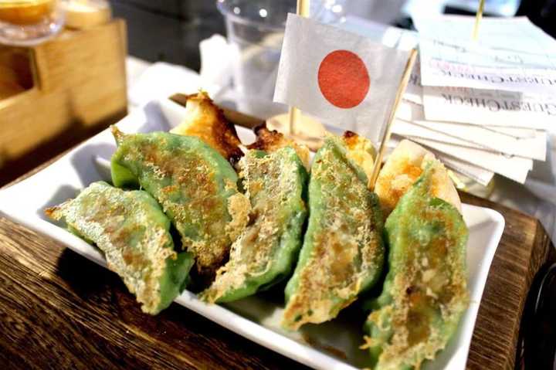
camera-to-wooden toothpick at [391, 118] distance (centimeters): 26
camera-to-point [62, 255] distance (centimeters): 26
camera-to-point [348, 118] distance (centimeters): 27
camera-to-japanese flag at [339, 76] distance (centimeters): 26
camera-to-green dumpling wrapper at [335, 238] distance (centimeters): 23
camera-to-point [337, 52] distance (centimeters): 26
